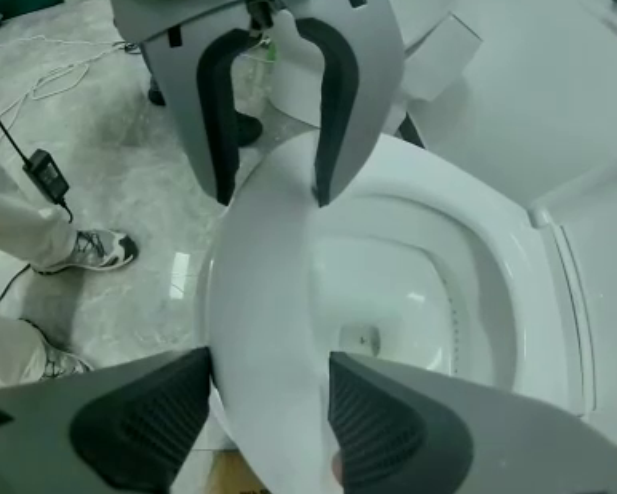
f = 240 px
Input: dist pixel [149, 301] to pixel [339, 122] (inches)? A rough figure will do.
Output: 23
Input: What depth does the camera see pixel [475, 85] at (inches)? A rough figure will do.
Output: 31
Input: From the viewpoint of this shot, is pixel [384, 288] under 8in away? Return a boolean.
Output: False
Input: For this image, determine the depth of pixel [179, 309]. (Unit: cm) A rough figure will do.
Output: 51
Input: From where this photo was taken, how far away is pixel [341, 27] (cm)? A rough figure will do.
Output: 7
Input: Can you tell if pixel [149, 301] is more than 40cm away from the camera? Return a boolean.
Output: True
